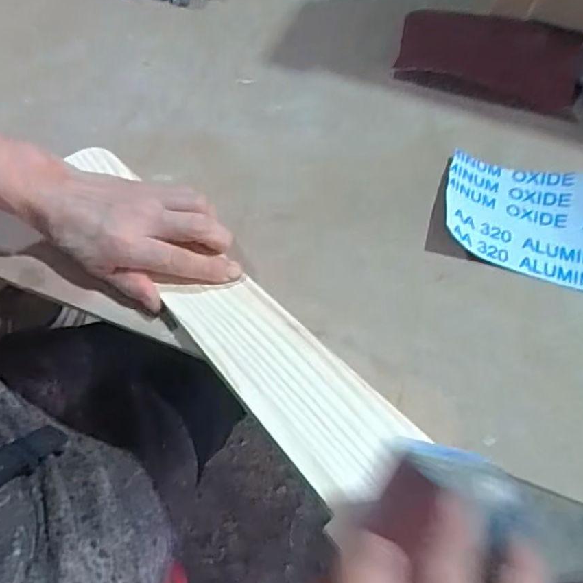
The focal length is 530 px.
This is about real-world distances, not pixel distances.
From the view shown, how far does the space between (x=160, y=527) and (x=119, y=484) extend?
0.051m

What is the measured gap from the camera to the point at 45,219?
341mm

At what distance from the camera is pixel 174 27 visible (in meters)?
0.511

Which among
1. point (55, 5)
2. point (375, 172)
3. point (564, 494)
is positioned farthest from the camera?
point (55, 5)

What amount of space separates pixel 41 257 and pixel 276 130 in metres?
0.207

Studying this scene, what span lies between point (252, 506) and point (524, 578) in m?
0.808

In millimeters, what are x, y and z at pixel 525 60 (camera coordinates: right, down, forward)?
(209, -207, 477)

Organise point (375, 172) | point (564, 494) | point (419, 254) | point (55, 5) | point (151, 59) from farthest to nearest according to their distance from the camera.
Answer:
point (55, 5) > point (151, 59) > point (375, 172) > point (419, 254) > point (564, 494)

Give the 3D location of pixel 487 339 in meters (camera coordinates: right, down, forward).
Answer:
(0.130, 0.032, 0.353)

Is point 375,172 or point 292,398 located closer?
point 292,398

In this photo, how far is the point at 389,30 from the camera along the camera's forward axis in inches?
19.86

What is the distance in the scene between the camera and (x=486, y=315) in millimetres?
363

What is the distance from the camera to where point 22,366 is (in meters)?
0.507

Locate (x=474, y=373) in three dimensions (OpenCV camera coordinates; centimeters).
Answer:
(11.7, 5.2, 33.9)

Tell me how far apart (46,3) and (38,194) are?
31.6 cm

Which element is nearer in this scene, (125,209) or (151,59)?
(125,209)

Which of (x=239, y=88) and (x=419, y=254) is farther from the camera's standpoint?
(x=239, y=88)

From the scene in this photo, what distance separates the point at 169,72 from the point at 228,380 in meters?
0.305

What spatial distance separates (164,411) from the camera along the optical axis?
1.649 ft

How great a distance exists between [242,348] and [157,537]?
9.08 inches

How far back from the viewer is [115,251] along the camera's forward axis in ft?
1.095

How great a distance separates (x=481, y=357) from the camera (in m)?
0.346

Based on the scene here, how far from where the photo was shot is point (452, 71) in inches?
18.25
